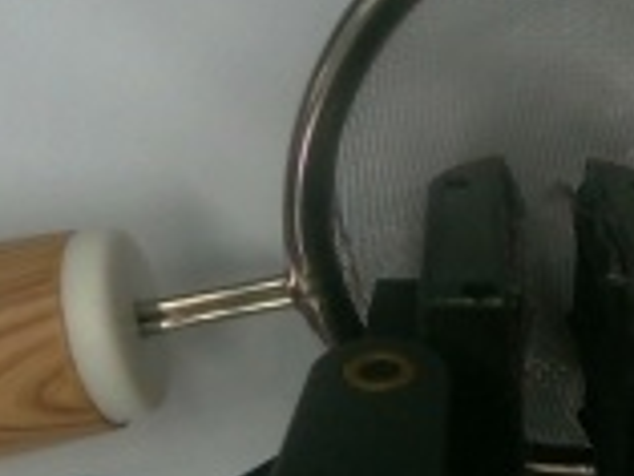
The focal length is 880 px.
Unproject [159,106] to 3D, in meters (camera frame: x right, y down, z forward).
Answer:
(-0.020, -0.017, 0.119)

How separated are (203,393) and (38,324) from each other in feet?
0.072

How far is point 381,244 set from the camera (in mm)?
98

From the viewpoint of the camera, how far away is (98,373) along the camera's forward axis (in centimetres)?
10.1

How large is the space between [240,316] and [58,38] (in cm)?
4.5

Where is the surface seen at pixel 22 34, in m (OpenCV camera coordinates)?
(-0.038, -0.027, 0.122)

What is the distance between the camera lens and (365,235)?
9.9cm

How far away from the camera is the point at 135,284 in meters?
0.108

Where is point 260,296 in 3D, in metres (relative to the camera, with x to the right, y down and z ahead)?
(-0.006, 0.007, 0.106)

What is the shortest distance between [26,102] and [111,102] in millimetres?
11

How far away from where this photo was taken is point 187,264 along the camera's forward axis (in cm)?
11.5

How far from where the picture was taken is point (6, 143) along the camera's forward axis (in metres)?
0.119

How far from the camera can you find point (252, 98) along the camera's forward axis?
0.387 feet

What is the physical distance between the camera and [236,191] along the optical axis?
0.115m

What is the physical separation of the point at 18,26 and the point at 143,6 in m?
0.016

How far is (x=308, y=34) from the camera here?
0.390 feet

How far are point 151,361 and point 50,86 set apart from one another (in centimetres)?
3.9
